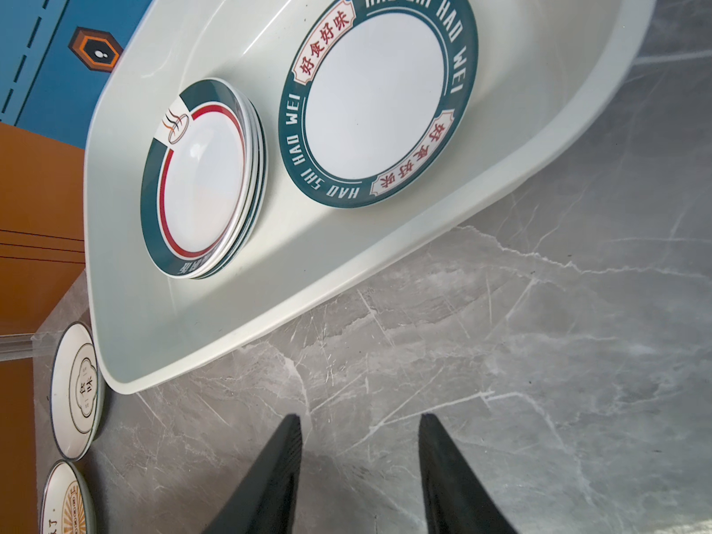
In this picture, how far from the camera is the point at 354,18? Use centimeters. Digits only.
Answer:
25.6
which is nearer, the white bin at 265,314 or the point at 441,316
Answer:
white bin at 265,314
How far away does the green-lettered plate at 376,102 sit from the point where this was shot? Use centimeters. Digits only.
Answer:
25.3
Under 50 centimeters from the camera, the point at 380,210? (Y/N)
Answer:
Y
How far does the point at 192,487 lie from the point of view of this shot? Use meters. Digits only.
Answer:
0.351
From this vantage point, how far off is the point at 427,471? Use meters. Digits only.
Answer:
0.087
